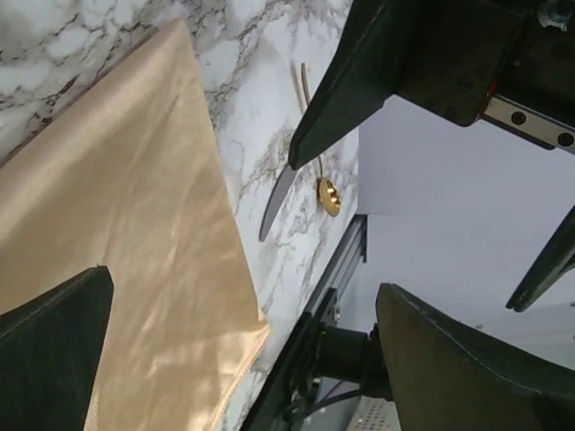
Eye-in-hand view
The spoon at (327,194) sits 56 cm from the camera.
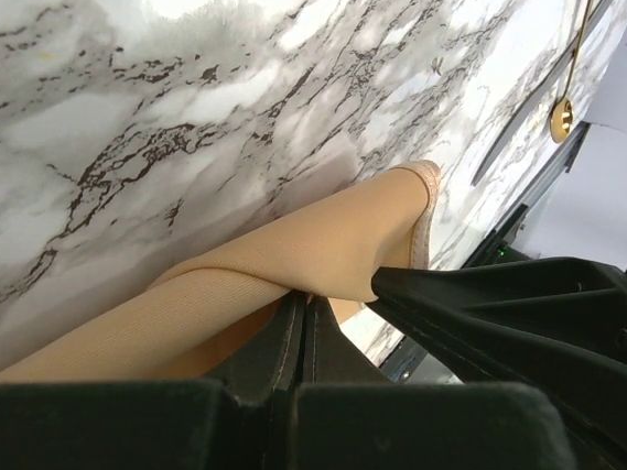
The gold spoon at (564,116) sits 42 cm from the camera.
